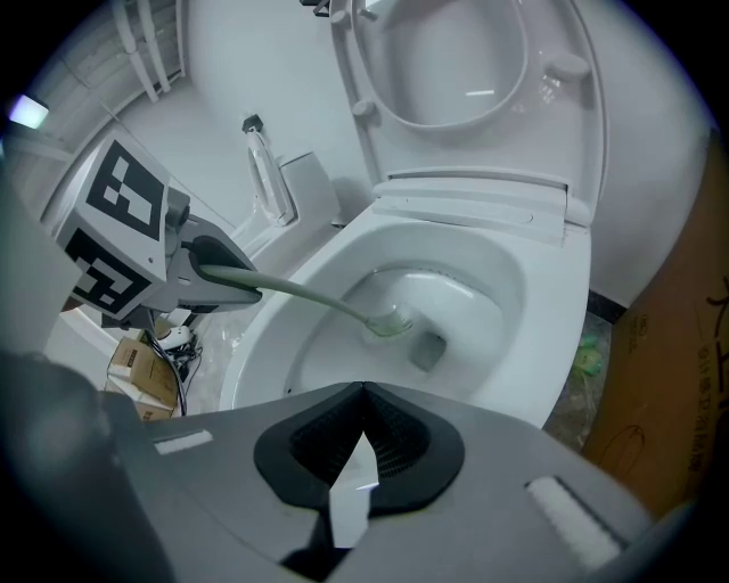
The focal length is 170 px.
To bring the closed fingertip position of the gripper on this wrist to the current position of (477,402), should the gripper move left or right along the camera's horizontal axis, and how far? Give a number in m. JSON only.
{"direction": "right", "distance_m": 0.082}

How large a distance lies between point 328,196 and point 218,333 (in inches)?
56.68

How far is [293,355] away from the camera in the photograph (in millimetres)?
266

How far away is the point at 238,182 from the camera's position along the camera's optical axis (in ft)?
5.224

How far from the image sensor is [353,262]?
302 millimetres

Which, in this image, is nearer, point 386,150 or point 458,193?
point 458,193

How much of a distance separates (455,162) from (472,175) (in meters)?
0.032

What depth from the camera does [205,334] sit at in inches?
51.85

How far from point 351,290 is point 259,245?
0.816 meters

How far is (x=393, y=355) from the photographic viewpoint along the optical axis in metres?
0.374

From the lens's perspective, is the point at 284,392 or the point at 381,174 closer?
the point at 284,392

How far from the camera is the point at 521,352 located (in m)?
0.094

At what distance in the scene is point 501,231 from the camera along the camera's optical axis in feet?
0.537

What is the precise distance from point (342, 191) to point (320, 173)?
11.36 inches

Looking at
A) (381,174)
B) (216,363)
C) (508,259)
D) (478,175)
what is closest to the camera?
(508,259)

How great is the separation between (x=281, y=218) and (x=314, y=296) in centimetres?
63.3

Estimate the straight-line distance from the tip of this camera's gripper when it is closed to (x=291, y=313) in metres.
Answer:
0.180

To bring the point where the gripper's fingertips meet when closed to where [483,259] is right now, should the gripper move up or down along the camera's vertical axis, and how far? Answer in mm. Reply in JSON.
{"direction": "up", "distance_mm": 98}

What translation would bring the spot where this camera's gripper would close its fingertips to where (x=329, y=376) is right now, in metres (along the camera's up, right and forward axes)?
(-0.104, -0.058, 0.200)

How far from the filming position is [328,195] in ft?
2.312

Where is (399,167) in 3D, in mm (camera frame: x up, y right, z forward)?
(236, 66, 276)

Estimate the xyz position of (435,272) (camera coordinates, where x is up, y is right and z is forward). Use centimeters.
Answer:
(4.2, 13.9, 31.9)

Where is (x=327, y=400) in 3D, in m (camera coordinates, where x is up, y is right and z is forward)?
(-0.055, -0.019, 0.080)

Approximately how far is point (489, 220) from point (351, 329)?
29.2cm

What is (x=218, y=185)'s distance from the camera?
1.459 meters

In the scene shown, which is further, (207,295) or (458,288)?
(458,288)

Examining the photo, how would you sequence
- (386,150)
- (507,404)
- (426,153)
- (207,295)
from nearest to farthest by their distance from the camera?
(507,404) < (207,295) < (426,153) < (386,150)
